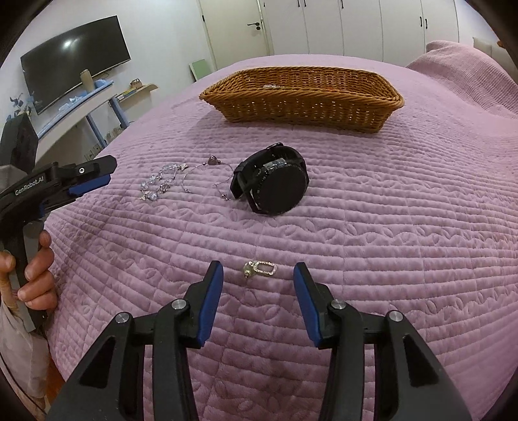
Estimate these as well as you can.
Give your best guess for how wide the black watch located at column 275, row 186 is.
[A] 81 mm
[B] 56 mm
B
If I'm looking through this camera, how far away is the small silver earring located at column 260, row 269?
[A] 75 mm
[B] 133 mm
B
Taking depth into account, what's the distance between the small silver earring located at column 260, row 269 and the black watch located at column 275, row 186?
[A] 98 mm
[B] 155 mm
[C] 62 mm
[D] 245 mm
C
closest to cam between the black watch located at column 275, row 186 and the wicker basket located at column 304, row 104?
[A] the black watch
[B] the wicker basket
A
